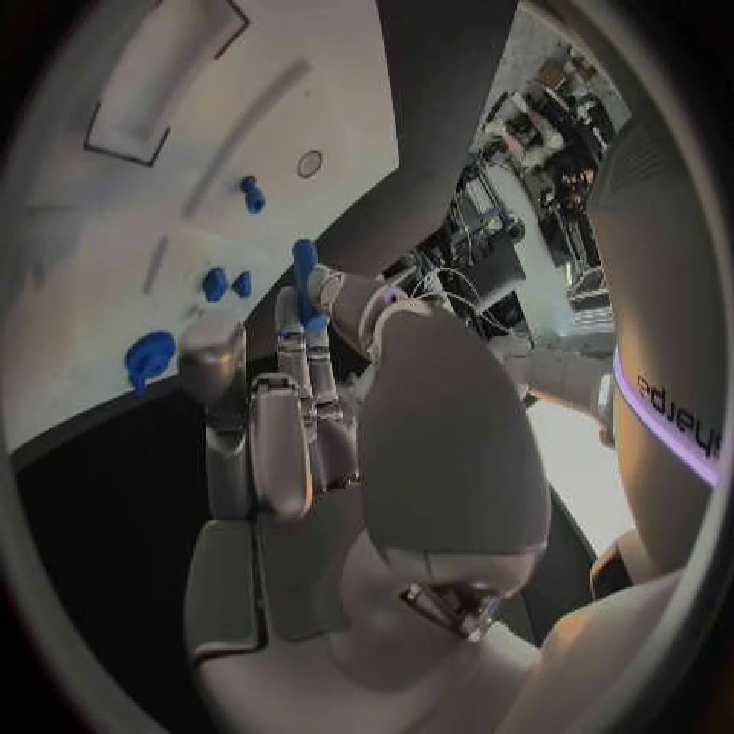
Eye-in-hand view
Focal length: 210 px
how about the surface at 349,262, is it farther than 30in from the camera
no
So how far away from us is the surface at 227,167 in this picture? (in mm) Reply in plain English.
Measured from the camera, the surface at 227,167 is 89mm away.
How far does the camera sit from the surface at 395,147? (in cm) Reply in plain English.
From the lens, the surface at 395,147 is about 16.9cm away.
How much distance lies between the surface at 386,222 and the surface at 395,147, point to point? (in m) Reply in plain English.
A string stretched from the surface at 386,222 to the surface at 395,147 would measure 0.165m.
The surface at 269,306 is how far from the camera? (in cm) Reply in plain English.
Measured from the camera, the surface at 269,306 is 32.9cm away.
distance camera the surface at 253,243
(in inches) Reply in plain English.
Along the camera's viewing axis, the surface at 253,243 is 6.6in out.
